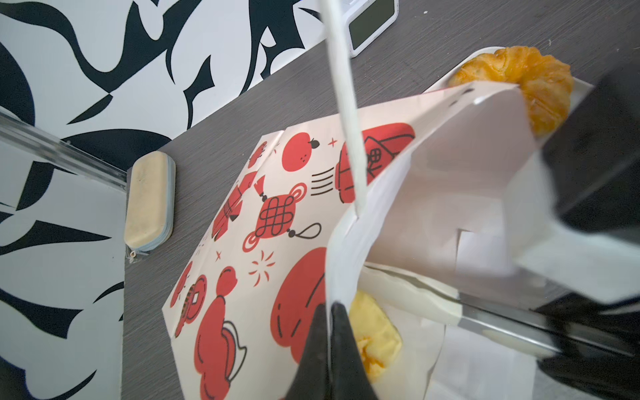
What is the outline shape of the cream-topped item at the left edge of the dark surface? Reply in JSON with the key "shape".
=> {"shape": "rounded rectangle"}
Which lies at the greater depth: the spot at pixel (99, 314) or the point near (277, 207)?
=> The spot at pixel (99, 314)
Work out how far the spot at pixel (92, 379) is from the camera's viewpoint.
=> 13.6 inches
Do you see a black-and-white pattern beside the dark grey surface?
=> Yes, there is one.
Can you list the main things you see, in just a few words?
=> Red-patterned box or bag, pastry, cream-topped case, yellow item, device with a screen
depth of the spot at pixel (561, 110)
=> 10.1 inches
